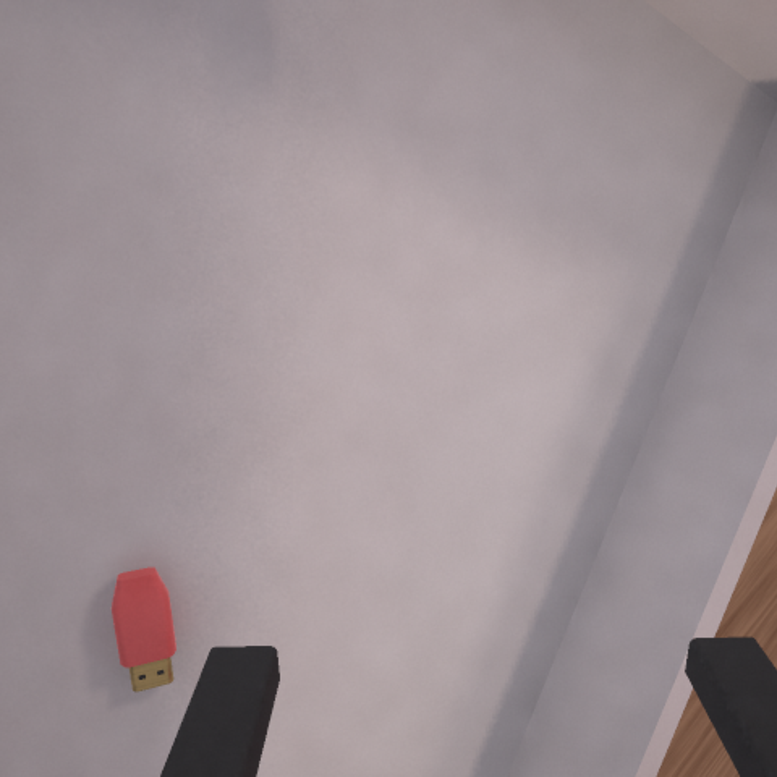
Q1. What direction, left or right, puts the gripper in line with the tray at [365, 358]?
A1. left

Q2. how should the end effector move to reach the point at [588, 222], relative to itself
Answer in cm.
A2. 3.3 right, 5.6 up, 8.5 forward

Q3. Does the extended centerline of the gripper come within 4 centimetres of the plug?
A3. No.

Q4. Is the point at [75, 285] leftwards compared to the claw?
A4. Yes.

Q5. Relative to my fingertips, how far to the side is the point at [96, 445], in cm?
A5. 7.3 left

